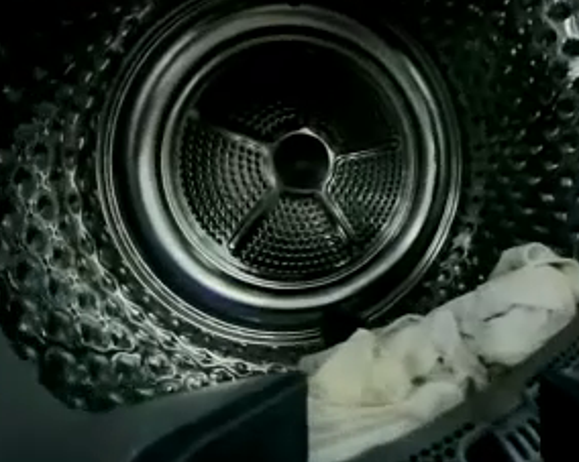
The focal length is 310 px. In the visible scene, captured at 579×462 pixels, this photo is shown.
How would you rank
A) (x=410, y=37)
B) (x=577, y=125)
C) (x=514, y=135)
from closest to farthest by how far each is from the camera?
(x=577, y=125)
(x=514, y=135)
(x=410, y=37)

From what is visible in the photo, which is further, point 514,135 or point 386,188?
point 386,188

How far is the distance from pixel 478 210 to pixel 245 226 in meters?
0.391

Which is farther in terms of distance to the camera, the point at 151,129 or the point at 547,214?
the point at 151,129

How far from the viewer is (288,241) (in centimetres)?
52.5

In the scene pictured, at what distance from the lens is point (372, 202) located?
533 millimetres

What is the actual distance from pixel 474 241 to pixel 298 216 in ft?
1.001

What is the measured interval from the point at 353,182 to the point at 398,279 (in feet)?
0.642

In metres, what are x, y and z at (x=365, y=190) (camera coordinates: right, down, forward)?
(0.130, -0.072, 0.530)

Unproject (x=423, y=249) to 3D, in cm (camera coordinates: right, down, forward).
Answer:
(23.8, 3.5, 52.4)

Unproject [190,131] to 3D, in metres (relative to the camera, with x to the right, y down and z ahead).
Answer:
(-0.154, -0.146, 0.483)

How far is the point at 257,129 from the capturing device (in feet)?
1.619

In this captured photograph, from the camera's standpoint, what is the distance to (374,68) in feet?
1.584

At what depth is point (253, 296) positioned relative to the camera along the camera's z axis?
514 mm

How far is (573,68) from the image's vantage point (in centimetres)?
22.2

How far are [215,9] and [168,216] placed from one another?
304 mm

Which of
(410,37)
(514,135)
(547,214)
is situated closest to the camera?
(547,214)

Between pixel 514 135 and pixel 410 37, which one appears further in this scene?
pixel 410 37

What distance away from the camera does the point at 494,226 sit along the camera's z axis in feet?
1.373

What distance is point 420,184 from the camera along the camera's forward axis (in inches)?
20.36

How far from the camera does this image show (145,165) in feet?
1.525

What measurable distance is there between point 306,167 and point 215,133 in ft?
0.494

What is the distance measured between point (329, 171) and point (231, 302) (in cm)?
25.9
